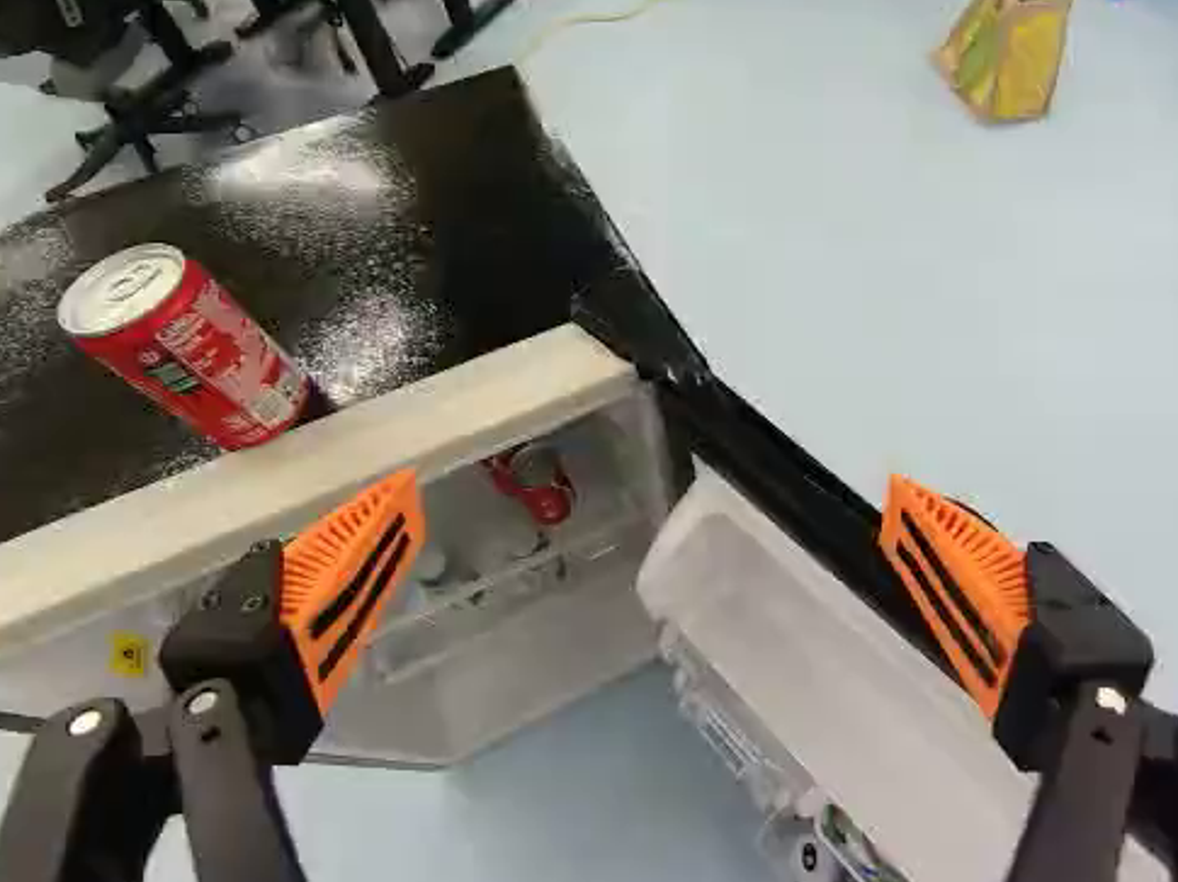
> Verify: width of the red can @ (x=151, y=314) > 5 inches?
No
